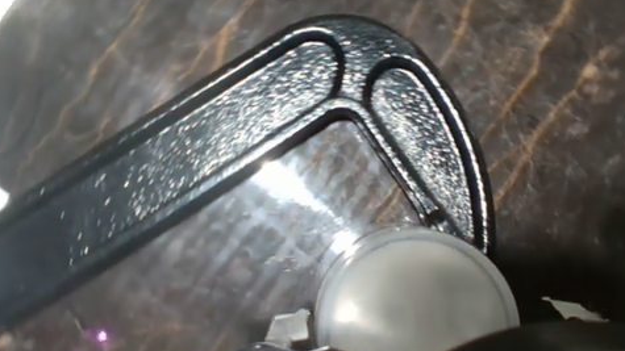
What's the range from the camera to the surface at <430, 91>? In cm, please. No need to be exact. The camera is 26 centimeters from the surface at <430, 91>.
At what distance from the camera does the surface at <288, 254> appear? In cm, please. No need to be exact. It's roughly 27 centimeters from the lens.
What's the straight distance from the surface at <534, 122> over to the surface at <288, 254>? In cm, please. No need to be exact. 13 centimeters
